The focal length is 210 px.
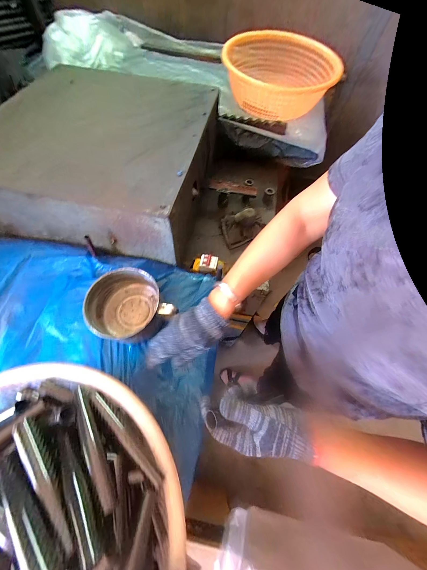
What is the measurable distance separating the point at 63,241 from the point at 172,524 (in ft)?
1.972

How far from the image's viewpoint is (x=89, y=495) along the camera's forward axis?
22.7 centimetres

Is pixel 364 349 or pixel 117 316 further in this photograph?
pixel 117 316

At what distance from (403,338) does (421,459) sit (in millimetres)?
173

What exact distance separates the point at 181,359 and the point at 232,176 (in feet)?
2.368

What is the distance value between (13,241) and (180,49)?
110.1cm

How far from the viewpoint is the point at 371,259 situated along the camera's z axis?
220mm

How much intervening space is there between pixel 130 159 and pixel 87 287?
30.5 centimetres

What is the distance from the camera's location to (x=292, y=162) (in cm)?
77.6

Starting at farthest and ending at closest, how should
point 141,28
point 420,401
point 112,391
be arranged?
point 141,28, point 112,391, point 420,401

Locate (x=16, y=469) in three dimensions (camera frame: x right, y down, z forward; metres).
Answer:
(-0.221, 0.207, 0.236)

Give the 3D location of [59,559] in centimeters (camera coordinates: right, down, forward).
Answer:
(-13.6, 24.3, 18.6)

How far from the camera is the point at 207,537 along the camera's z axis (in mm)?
629

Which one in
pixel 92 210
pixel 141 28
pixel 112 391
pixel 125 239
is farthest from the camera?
pixel 141 28

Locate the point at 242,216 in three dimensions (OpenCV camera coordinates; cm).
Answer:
(8.9, -20.7, 63.6)

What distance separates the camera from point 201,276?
0.527 meters

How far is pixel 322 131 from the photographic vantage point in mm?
739

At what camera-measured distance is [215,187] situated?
0.675 m

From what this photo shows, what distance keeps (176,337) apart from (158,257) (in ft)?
0.912

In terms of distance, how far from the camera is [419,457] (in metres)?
0.243

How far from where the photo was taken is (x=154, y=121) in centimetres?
53.0

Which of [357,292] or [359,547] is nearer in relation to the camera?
[357,292]

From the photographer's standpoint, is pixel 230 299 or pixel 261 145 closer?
pixel 230 299
